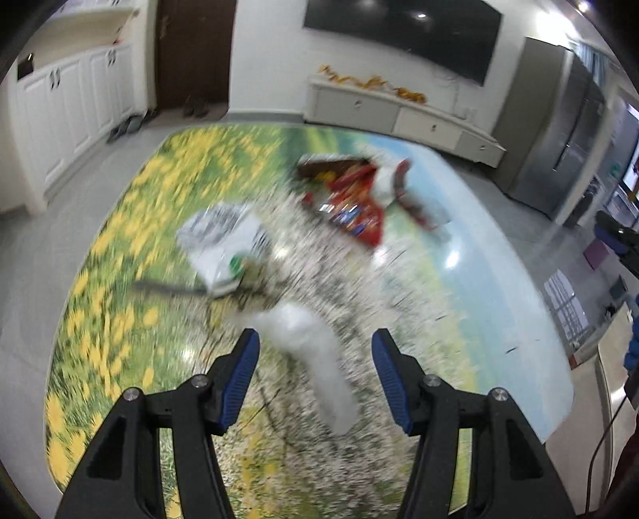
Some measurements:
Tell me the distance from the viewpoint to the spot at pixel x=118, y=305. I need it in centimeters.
about 16.0 centimeters
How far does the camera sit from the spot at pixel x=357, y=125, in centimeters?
about 152.8 centimeters
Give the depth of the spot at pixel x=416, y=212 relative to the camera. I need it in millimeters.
about 289 millimeters
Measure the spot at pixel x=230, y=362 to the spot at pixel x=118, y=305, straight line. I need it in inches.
about 6.2 inches
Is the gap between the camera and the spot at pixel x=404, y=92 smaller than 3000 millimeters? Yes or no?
yes
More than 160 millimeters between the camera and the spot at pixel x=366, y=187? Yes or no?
yes
